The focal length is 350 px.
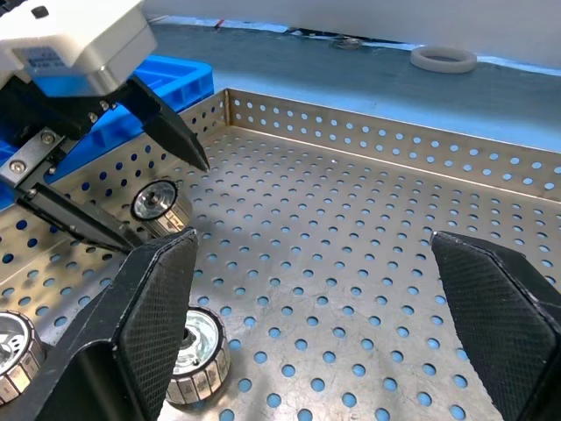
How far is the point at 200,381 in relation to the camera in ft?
0.451

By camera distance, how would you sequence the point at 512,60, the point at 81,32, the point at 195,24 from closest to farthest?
the point at 81,32
the point at 512,60
the point at 195,24

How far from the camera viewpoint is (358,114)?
0.303 metres

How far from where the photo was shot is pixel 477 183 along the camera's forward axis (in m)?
0.284

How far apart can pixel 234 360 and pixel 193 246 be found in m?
0.093

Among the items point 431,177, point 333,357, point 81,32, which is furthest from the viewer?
point 431,177

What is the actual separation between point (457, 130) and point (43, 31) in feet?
1.186

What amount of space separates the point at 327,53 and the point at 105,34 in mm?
506

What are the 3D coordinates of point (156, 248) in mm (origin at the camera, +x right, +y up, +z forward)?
(-27, -8, 80)

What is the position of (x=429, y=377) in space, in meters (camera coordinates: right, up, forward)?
(0.072, -0.077, 0.160)

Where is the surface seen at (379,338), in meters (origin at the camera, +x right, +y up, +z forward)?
(0.053, -0.064, 0.176)

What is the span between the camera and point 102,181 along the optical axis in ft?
0.802

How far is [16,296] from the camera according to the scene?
19.6cm

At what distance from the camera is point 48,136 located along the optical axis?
0.176 metres

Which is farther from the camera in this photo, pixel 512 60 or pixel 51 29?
pixel 512 60

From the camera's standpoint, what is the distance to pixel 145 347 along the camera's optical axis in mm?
65

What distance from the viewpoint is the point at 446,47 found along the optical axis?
541 millimetres

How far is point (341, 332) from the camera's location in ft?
0.587

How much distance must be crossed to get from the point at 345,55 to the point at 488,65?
217 millimetres

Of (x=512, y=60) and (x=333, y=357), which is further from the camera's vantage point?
(x=512, y=60)

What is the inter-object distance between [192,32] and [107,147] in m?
0.543

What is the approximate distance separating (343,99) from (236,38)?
1.131ft

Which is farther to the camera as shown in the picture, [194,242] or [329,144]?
[329,144]
